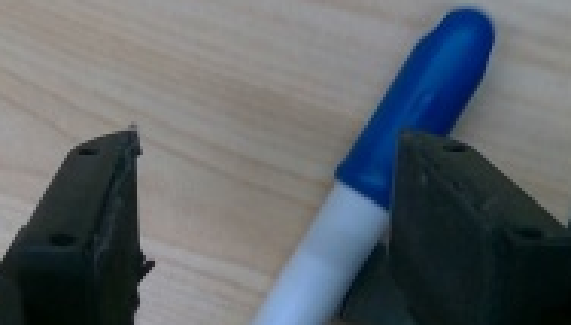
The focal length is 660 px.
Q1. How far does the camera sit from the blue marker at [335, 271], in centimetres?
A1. roughly 15.0 centimetres

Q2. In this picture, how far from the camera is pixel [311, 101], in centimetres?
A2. roughly 16.0 centimetres

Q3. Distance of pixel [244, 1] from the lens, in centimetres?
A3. roughly 16.0 centimetres

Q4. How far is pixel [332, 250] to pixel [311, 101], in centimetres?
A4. roughly 3.6 centimetres

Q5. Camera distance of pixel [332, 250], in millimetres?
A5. roughly 149 millimetres

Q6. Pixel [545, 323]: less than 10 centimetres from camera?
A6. yes

